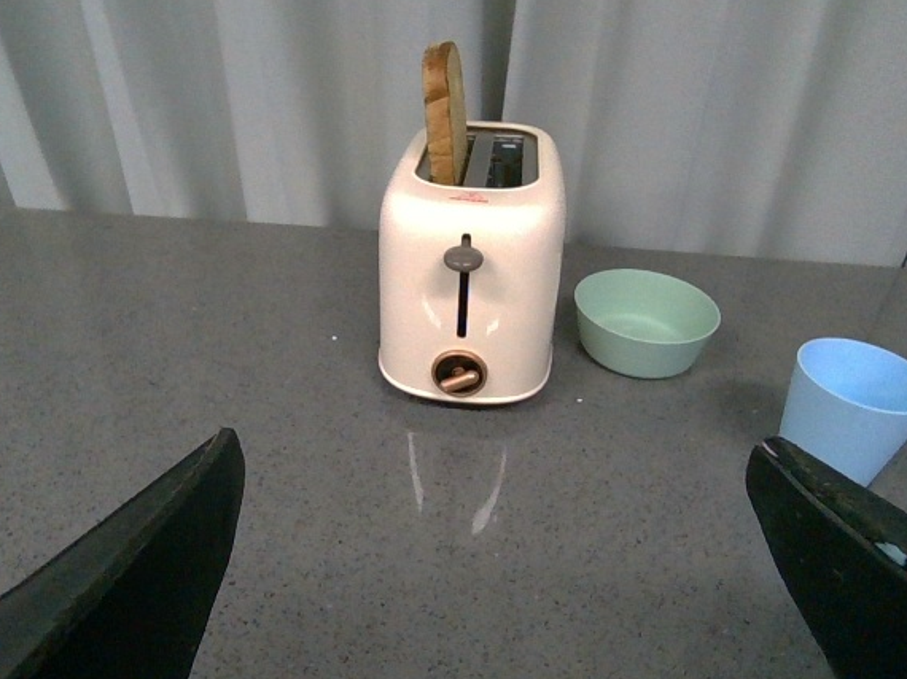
**Question:** With y measured upward from the image's bottom edge, which of the bread slice at column 443, row 67 or the toaster at column 468, row 250 comes first when sorting by y ascending?
**Answer:** The toaster.

**Question:** For someone facing the lens head-on, which arm, right or left, would have to reach across their body to touch the green bowl at column 648, row 322?
**Answer:** Right.

**Question:** Someone facing the camera is told to glance toward the green bowl at column 648, row 322. With 12 o'clock straight ahead, should they glance nearer 9 o'clock or 3 o'clock?
**Answer:** 9 o'clock.

